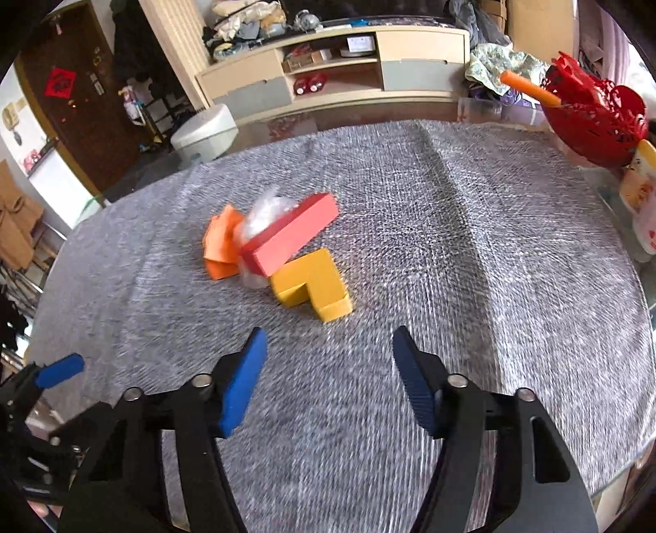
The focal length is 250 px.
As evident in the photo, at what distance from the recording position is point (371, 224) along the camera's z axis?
189mm

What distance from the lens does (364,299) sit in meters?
0.159

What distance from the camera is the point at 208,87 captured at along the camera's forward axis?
3.474 ft

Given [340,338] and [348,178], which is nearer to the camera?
[340,338]

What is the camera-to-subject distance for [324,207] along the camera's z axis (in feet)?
0.592

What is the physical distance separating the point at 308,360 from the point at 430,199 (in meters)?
0.156

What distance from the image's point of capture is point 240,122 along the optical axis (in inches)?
49.76

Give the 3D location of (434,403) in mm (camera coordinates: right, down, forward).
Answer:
(33, 41, 65)

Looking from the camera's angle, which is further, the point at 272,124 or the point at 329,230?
the point at 272,124

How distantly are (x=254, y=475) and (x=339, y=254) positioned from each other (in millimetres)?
160

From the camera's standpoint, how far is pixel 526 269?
141 mm

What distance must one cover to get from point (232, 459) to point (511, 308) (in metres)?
0.200

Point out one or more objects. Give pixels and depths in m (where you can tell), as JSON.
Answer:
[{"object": "clear plastic wad", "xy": [265, 215]}, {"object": "red basket", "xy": [595, 119]}, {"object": "yellow L-shaped block", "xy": [314, 285], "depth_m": 0.147}, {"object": "red block", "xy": [293, 238], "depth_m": 0.162}]

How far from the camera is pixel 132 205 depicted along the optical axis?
1.064ft

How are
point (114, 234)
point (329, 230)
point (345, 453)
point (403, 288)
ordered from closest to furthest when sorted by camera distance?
point (345, 453)
point (403, 288)
point (329, 230)
point (114, 234)

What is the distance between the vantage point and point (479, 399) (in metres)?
0.060

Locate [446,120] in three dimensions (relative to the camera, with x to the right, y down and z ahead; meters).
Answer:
(0.163, -0.205, 0.274)

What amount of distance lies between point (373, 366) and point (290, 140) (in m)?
0.280
